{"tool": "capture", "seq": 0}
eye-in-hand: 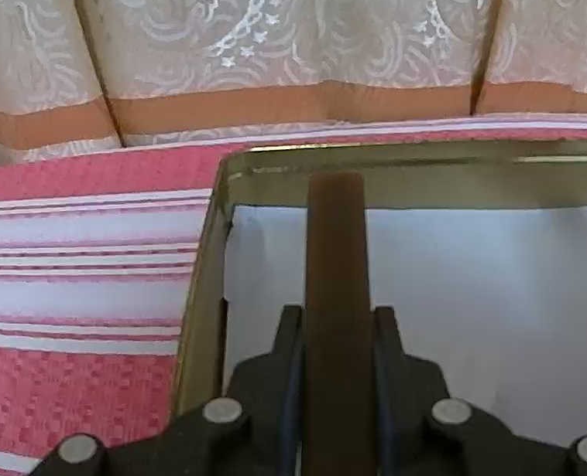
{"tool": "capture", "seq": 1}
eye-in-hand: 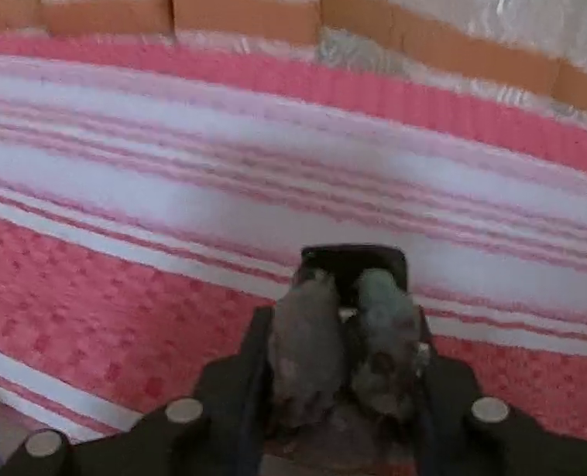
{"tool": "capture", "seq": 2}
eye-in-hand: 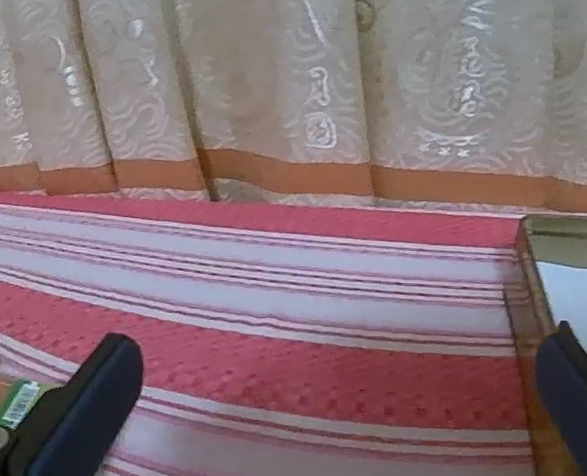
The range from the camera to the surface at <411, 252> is 338 millimetres.
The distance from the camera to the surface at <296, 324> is 277 millimetres.
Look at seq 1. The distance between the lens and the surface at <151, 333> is 150 millimetres.
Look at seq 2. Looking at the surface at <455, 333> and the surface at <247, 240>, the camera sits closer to the surface at <455, 333>.
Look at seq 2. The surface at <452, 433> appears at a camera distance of 197 millimetres.
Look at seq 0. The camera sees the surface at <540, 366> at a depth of 166 millimetres.
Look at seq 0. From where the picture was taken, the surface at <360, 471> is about 85 millimetres away.
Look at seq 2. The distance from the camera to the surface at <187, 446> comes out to 200 millimetres.
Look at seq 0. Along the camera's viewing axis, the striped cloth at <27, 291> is 222 millimetres out.
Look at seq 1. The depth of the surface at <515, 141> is 241 millimetres.
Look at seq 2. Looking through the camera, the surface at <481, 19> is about 313 millimetres away.
